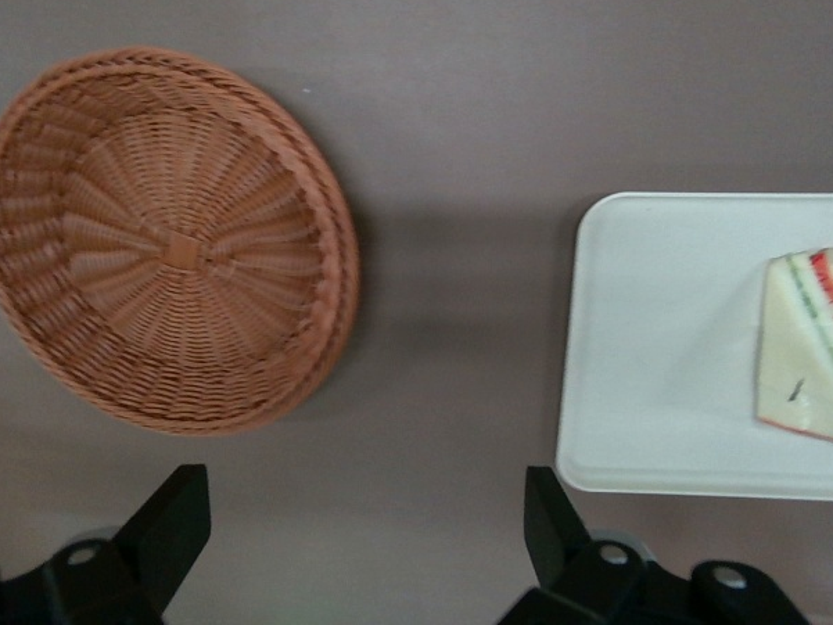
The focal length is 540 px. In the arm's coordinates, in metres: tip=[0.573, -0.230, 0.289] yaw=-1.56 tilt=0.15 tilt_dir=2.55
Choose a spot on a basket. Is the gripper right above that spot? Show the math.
Basket: pixel (172, 237)
Spot straight below the gripper: (423, 264)
Gap right in the picture ≈ -0.202 m
Gap up in the picture ≈ 0.022 m
Picture right, in the arm's axes = (cos(yaw), sin(yaw)) = (cos(-1.56), sin(-1.56)) = (0.011, -1.000)
Picture up, in the arm's axes = (-sin(yaw), cos(yaw)) = (1.000, 0.011)
Move = gap right × picture right + gap up × picture up = -0.202 × (0.011, -1.000) + 0.022 × (1.000, 0.011) = (0.020, 0.202) m
Goal = tip + move = (0.573, -0.230) + (0.020, 0.202) = (0.593, -0.028) m
Distance to move = √(0.020² + 0.202²) = 0.203 m
Lined up (within 0.02 m)? 0.203 ≥ 0.02, so no
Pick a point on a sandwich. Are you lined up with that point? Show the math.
Sandwich: pixel (810, 348)
Spot straight below the gripper: (423, 264)
Gap right in the picture ≈ 0.314 m
Gap up in the picture ≈ -0.066 m
Picture right, in the arm's axes = (cos(yaw), sin(yaw)) = (cos(-1.56), sin(-1.56)) = (0.011, -1.000)
Picture up, in the arm's axes = (-sin(yaw), cos(yaw)) = (1.000, 0.011)
Move = gap right × picture right + gap up × picture up = 0.314 × (0.011, -1.000) + (-0.066) × (1.000, 0.011) = (-0.063, -0.315) m
Goal = tip + move = (0.573, -0.230) + (-0.063, -0.315) = (0.510, -0.545) m
Distance to move = √((-0.063)² + (-0.315)²) = 0.321 m
Lined up (within 0.02 m)? 0.321 ≥ 0.02, so no
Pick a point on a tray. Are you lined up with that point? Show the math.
Tray: pixel (657, 348)
Spot straight below the gripper: (423, 264)
Gap right in the picture ≈ 0.194 m
Gap up in the picture ≈ -0.069 m
Picture right, in the arm's axes = (cos(yaw), sin(yaw)) = (cos(-1.56), sin(-1.56)) = (0.011, -1.000)
Picture up, in the arm's axes = (-sin(yaw), cos(yaw)) = (1.000, 0.011)
Move = gap right × picture right + gap up × picture up = 0.194 × (0.011, -1.000) + (-0.069) × (1.000, 0.011) = (-0.067, -0.195) m
Goal = tip + move = (0.573, -0.230) + (-0.067, -0.195) = (0.506, -0.425) m
Distance to move = √((-0.067)² + (-0.195)²) = 0.206 m
Lined up (within 0.02 m)? 0.206 ≥ 0.02, so no
